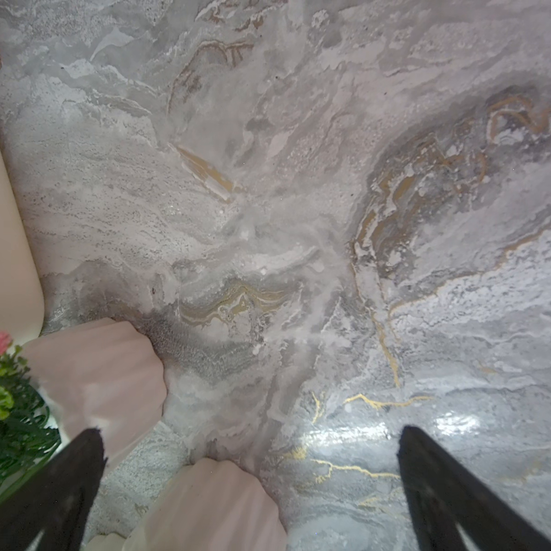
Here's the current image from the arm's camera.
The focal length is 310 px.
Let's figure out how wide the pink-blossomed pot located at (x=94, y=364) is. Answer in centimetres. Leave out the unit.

7.5

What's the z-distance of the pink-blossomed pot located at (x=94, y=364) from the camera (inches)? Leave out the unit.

7.1

